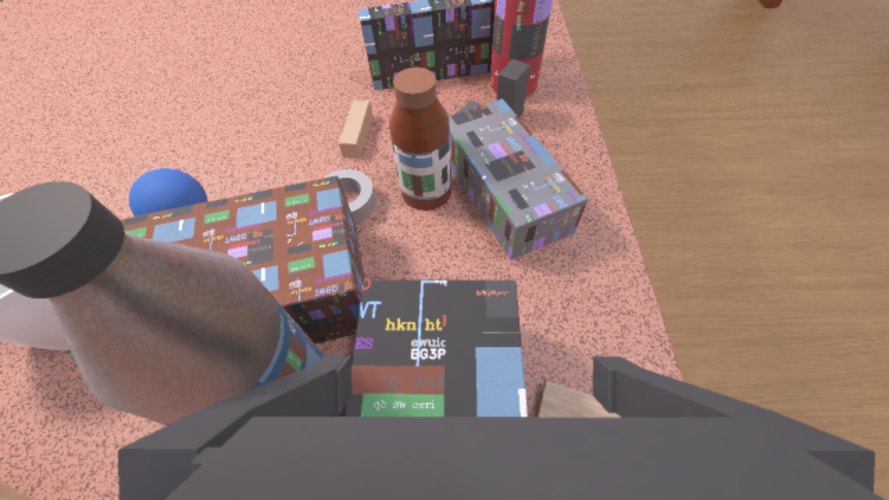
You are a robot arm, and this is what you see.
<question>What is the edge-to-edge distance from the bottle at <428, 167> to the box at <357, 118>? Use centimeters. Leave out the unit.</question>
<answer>5.7</answer>
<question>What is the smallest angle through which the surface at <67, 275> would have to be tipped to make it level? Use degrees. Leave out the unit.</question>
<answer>90</answer>
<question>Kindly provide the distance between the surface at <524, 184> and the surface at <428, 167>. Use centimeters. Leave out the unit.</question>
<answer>7.7</answer>
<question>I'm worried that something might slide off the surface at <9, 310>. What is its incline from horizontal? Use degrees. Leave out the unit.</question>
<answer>89</answer>
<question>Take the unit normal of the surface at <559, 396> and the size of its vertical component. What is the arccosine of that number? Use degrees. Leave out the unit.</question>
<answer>0</answer>
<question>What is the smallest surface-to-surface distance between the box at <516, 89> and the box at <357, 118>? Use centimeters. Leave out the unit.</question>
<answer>13.2</answer>
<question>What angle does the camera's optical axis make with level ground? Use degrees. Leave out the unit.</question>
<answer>57</answer>
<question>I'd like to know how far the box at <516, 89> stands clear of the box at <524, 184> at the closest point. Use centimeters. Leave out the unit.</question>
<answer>1.7</answer>
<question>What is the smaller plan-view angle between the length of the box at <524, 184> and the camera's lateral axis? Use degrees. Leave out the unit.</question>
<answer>66</answer>
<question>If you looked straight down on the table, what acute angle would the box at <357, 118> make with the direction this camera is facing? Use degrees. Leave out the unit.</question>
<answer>9</answer>
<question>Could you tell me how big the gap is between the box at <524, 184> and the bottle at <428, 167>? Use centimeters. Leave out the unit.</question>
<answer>0.9</answer>
